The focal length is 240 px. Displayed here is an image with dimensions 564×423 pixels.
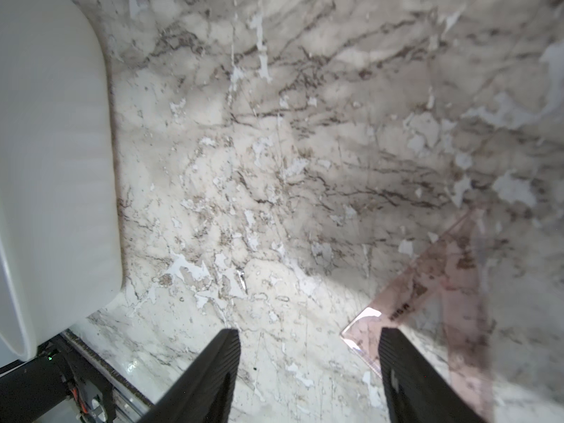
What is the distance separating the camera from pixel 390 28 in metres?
0.081

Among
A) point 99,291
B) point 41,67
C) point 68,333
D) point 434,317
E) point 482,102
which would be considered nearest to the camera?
point 482,102

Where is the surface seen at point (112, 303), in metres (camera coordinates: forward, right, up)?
(0.253, -0.167, -0.085)

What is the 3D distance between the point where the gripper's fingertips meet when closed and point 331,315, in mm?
30

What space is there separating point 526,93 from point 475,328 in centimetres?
7.9

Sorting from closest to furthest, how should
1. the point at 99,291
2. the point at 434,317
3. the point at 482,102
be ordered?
1. the point at 482,102
2. the point at 434,317
3. the point at 99,291

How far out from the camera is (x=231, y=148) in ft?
0.428

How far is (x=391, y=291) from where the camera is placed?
10.1cm

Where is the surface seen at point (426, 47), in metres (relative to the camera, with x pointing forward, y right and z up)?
(0.076, 0.050, 0.052)

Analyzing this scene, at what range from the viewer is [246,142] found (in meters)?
0.125

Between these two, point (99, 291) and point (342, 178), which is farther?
point (99, 291)

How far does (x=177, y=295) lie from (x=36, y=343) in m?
0.085

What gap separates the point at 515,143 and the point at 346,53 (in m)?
0.066

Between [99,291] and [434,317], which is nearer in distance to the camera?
[434,317]

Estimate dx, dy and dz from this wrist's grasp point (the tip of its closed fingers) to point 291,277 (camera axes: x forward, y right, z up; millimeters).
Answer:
(34, -4, 17)

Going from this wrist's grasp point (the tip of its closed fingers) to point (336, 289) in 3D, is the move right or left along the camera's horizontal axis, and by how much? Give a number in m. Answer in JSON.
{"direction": "right", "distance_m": 0.018}

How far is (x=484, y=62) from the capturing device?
0.227 ft

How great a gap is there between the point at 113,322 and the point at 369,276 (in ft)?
0.907

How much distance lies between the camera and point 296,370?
14.2 cm

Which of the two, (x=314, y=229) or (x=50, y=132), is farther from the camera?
(x=50, y=132)

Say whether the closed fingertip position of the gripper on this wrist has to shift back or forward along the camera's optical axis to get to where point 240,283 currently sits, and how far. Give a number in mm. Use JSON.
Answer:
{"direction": "forward", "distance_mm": 56}

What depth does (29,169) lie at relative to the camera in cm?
14.1

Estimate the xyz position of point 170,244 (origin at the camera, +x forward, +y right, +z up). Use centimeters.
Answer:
(18.0, -8.0, -2.2)

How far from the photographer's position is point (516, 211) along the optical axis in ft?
0.238

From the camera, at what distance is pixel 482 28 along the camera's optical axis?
0.068 meters

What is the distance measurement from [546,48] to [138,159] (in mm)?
212

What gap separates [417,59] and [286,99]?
54 mm
